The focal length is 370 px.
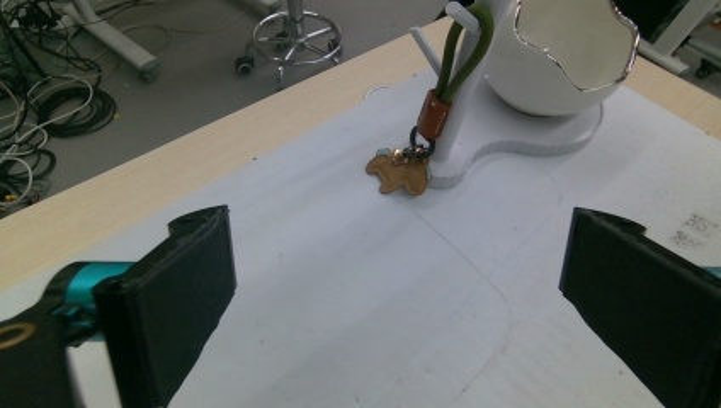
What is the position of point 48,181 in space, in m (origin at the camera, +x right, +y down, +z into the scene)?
(-0.877, -0.061, 1.030)

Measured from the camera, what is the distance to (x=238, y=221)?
28.7 centimetres

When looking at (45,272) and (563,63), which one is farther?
(563,63)

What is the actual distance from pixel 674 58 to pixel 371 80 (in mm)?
1849

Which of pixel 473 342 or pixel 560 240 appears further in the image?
pixel 560 240

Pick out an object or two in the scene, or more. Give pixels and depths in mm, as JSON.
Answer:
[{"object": "keychain", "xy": [415, 145], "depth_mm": 307}]

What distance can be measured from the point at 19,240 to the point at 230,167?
16.3 centimetres

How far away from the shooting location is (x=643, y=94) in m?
0.453

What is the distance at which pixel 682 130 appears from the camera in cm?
39.6

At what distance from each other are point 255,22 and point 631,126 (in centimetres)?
153.1

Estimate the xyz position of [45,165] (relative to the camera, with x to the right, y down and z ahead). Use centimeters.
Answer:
(-90.8, -10.7, 105.6)

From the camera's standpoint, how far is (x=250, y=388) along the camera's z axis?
0.730ft

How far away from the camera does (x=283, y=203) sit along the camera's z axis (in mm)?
300

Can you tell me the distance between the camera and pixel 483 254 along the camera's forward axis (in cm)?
28.9

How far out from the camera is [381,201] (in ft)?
1.014

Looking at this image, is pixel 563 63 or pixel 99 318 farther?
pixel 563 63

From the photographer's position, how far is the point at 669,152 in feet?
1.231

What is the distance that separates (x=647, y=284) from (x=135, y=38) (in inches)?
69.67
